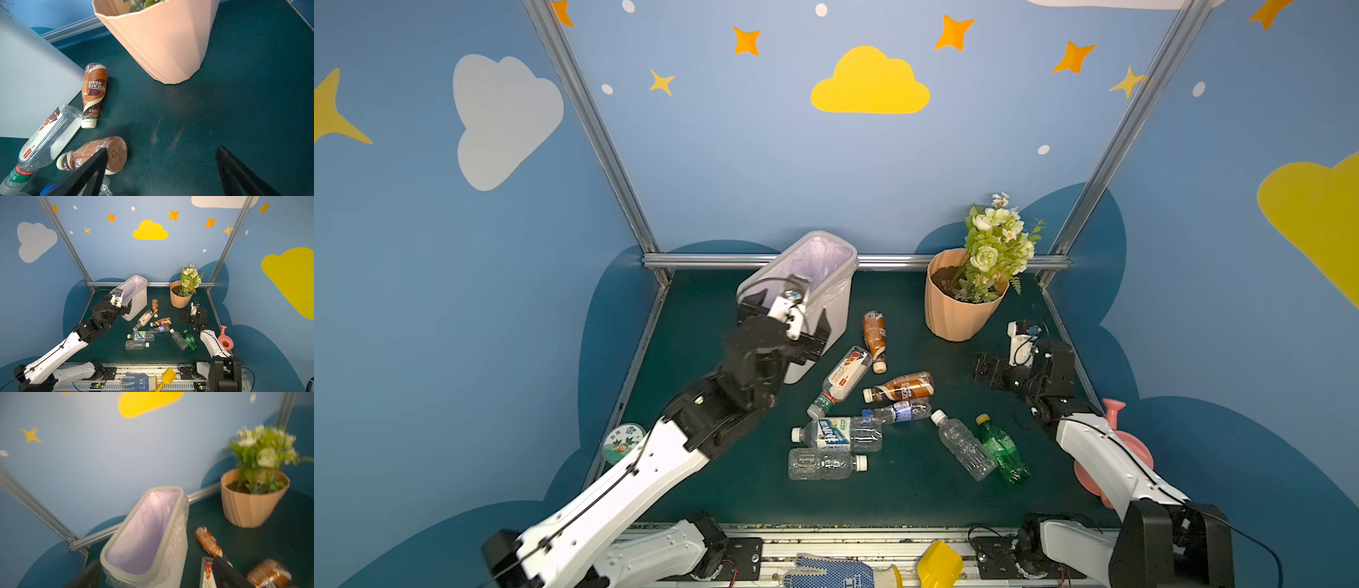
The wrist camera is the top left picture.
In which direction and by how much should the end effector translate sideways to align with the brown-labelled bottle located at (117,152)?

That's 7.1cm to the left.

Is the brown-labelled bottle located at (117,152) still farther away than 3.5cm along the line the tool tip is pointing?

Yes.

